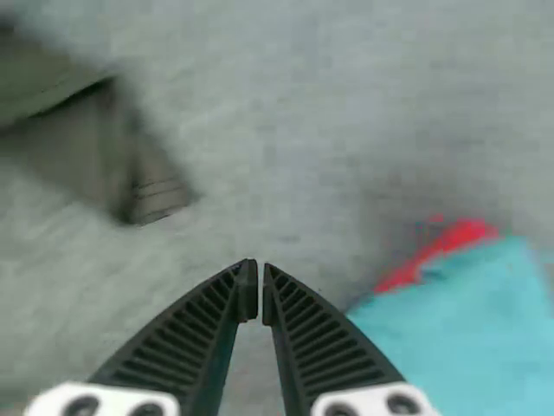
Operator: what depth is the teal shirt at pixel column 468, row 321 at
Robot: Looks like 10.9 in.
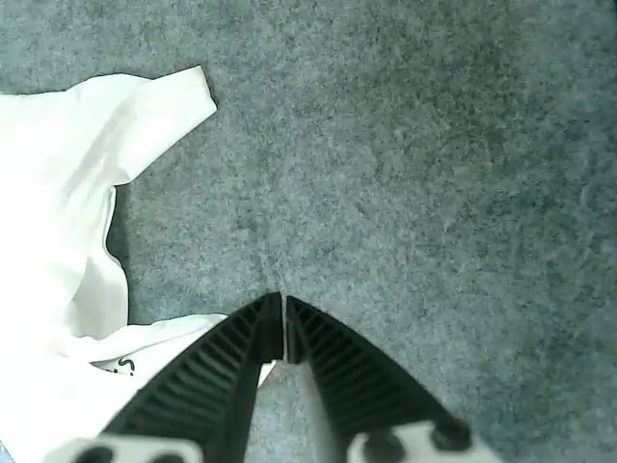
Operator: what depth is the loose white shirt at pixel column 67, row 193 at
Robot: Looks like 9.4 in.
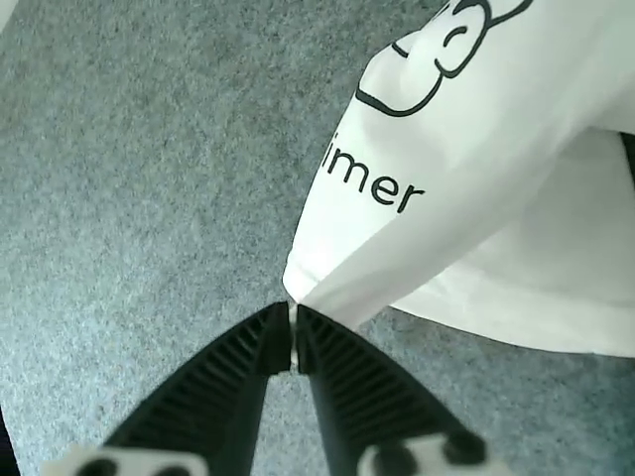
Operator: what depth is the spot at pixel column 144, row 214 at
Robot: Looks like 12.3 in.
